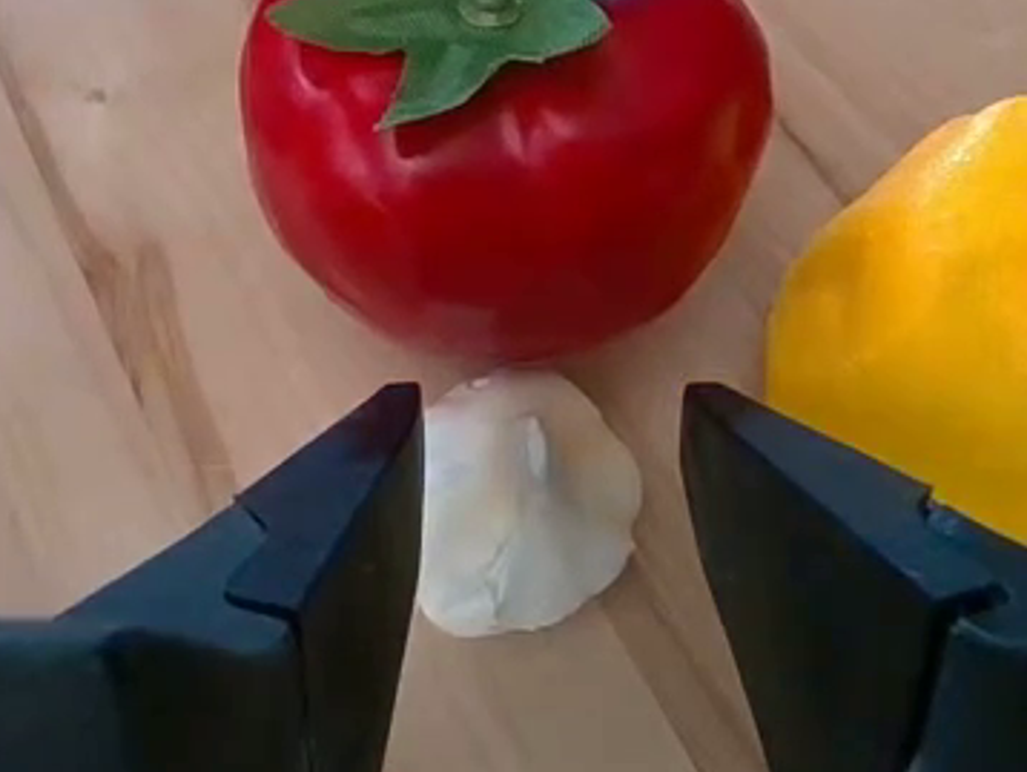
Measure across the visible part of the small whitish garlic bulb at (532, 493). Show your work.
Physical span ≈ 3.4 cm
Opposite edges: (526, 630), (539, 372)
Apparent span = √((539 - 526)² + (630 - 372)²) = 258 px
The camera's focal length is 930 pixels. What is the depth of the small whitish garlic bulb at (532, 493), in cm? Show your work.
Depth = focal length · physical span / apparent span = 930 · 3.4 / 258 = 12.3 cm
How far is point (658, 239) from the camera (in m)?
0.107
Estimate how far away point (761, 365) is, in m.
0.148
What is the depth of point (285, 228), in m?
0.118
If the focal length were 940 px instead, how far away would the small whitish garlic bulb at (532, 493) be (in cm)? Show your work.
Depth = focal length · physical span / apparent span = 940 · 3.4 / 258 = 12.4 cm
